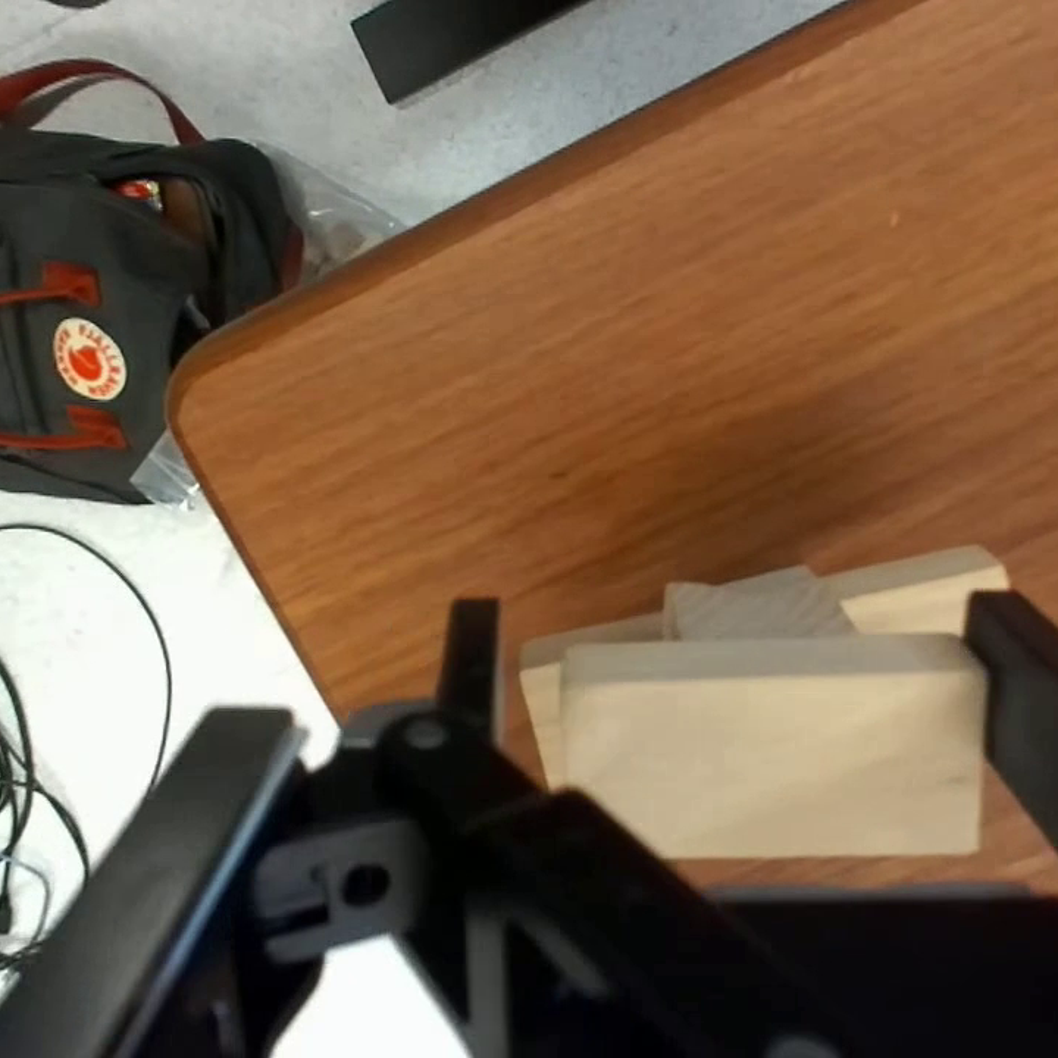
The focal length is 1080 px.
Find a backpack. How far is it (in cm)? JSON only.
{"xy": [18, 310], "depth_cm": 76.4}
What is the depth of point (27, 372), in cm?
78.3
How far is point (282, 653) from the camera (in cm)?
98.9
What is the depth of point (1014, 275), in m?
0.213
